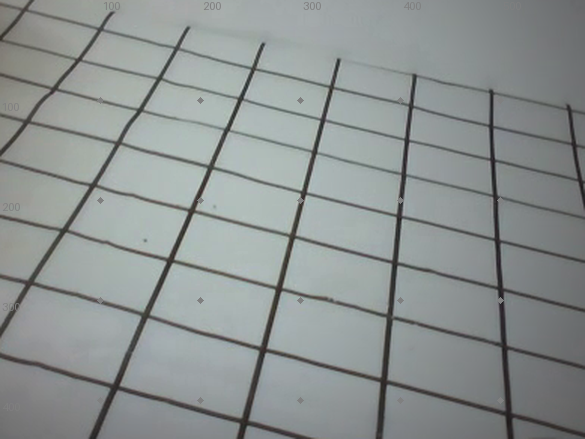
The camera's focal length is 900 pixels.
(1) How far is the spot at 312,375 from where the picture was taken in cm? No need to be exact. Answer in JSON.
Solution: {"result_cm": 36}
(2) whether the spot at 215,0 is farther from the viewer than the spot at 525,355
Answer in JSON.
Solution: {"result": true}
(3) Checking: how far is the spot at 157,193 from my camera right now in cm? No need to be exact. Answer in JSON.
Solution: {"result_cm": 44}
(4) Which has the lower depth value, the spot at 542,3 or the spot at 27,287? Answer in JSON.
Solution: {"result": "spot at 27,287"}
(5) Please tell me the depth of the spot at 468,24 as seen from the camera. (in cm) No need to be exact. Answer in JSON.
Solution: {"result_cm": 56}
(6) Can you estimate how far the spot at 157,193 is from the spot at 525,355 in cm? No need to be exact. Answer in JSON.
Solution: {"result_cm": 18}
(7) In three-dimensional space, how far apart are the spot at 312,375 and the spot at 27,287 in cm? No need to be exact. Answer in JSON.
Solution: {"result_cm": 12}
